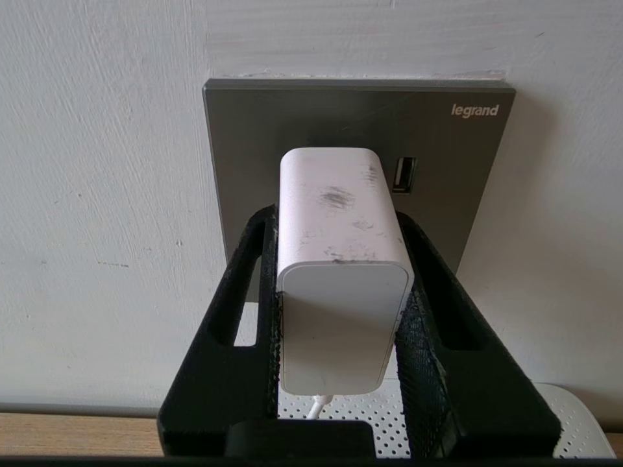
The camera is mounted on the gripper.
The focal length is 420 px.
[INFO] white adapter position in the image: (333, 213)
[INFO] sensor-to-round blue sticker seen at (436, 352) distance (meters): not in this picture
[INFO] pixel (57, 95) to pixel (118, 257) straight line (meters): 0.07
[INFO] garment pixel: not in this picture
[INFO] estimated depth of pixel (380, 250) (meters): 0.09
